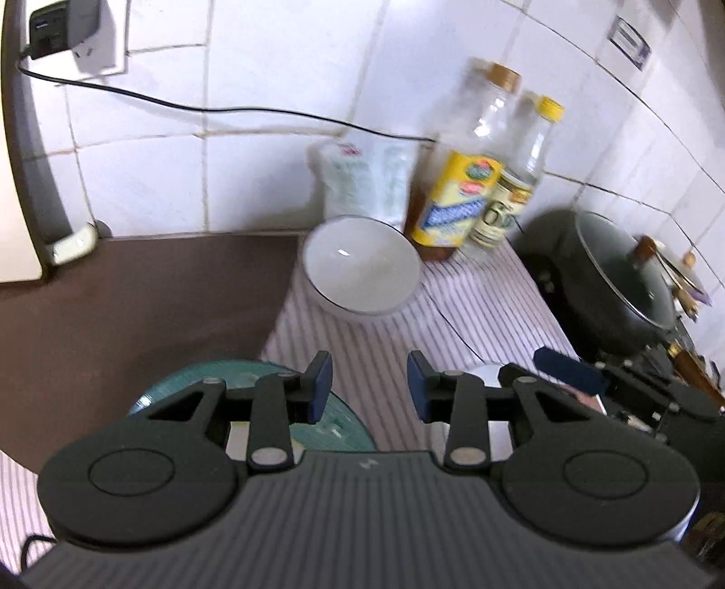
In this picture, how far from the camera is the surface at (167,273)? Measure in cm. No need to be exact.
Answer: 33 cm
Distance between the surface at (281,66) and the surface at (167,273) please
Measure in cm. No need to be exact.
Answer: 25 cm
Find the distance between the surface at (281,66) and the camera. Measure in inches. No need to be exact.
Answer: 10 in
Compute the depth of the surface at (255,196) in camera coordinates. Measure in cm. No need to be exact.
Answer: 37 cm
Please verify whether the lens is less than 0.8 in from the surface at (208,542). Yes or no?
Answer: no
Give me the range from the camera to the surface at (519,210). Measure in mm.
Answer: 412 mm
